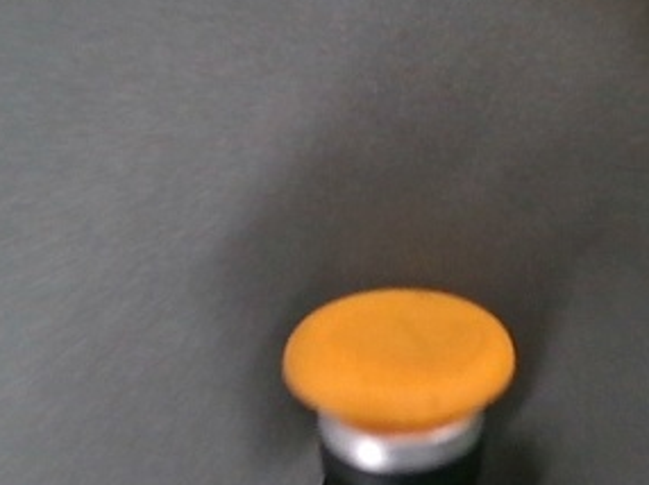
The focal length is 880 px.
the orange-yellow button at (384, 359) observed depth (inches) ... 6
